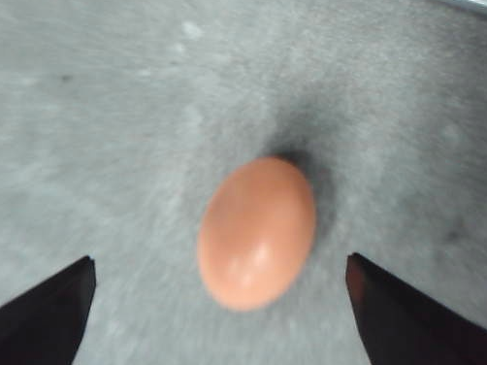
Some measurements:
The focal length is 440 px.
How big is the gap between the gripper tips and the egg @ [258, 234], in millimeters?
My estimate: 36 mm.

